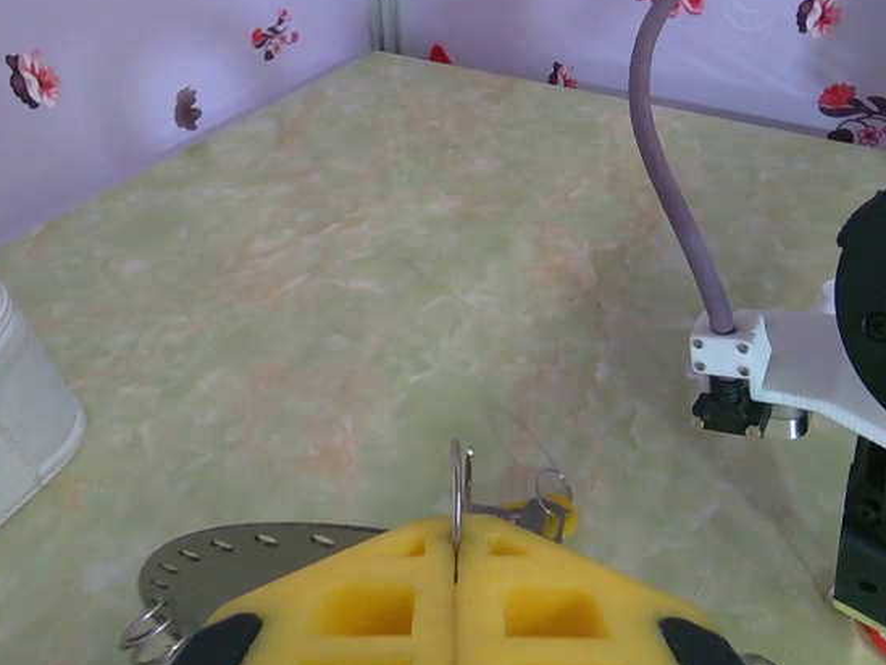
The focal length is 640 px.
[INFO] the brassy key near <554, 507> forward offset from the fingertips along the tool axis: 15.2 cm
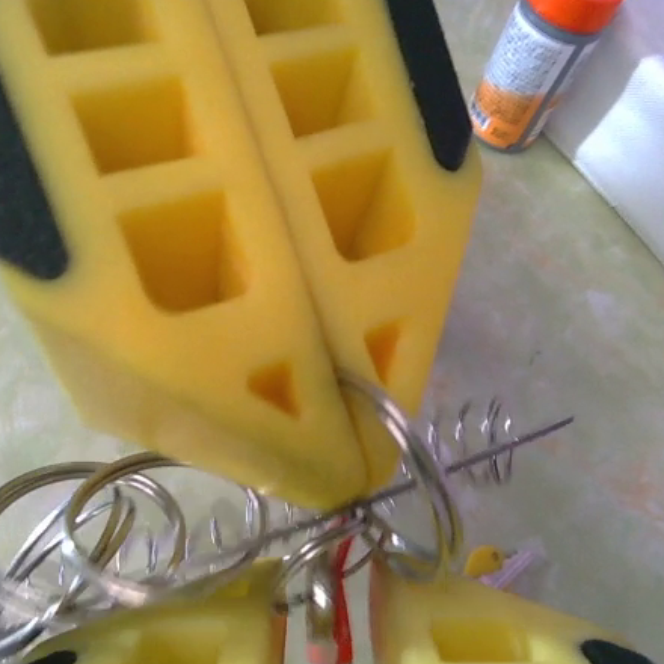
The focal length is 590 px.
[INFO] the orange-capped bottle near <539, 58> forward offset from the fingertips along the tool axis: 31.3 cm
